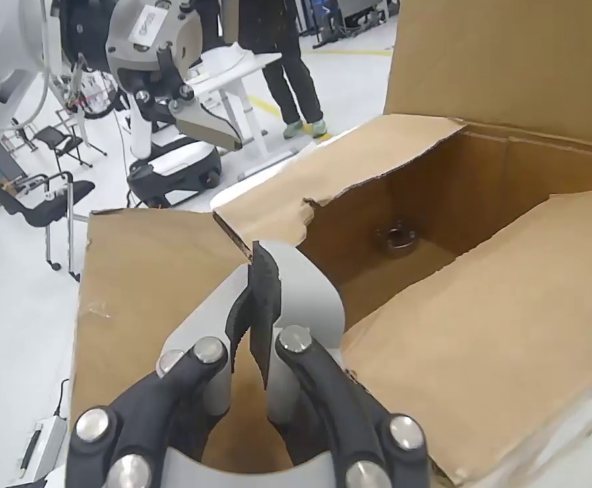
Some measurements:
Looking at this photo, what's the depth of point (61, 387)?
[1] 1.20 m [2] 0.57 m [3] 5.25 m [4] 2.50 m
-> 1
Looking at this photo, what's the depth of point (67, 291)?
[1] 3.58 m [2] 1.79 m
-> 2
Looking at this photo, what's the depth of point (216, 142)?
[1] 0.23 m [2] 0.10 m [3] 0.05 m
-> 1
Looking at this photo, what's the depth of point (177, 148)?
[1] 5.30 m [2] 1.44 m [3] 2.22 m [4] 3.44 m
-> 3
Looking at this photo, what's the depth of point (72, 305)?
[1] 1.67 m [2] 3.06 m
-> 1
